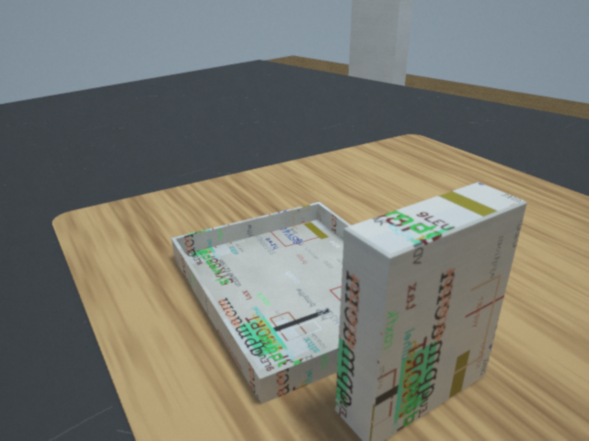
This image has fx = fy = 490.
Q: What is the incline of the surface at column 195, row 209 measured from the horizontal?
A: around 0°
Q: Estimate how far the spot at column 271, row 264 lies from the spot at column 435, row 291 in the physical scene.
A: around 13.7 centimeters
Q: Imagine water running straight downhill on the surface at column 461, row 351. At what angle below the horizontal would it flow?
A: around 90°
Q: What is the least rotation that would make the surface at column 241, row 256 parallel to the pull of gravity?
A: around 90°
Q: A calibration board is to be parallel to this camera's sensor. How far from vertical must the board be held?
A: around 28°
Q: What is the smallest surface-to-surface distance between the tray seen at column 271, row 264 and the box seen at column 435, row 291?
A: around 1.1 centimeters
